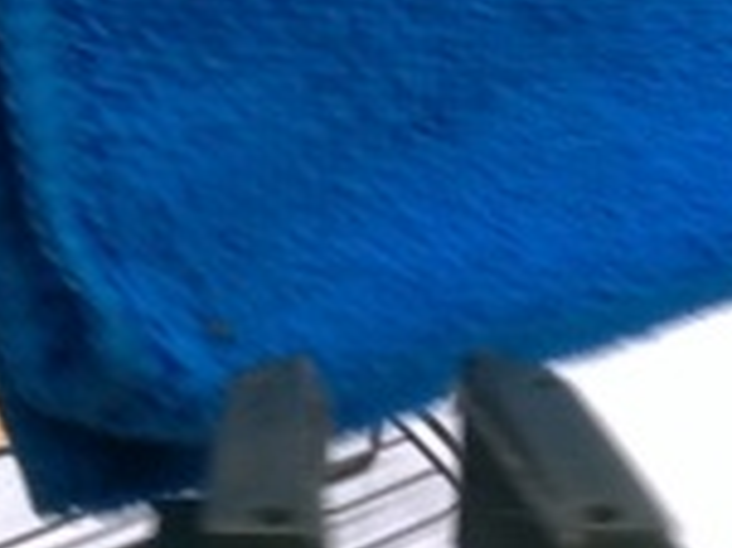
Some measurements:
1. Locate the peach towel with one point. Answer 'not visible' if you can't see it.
not visible
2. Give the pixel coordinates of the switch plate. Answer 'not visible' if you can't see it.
not visible
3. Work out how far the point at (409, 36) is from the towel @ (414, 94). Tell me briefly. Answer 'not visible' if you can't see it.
Straight-line distance, the point at (409, 36) to the towel @ (414, 94): 0.7cm.
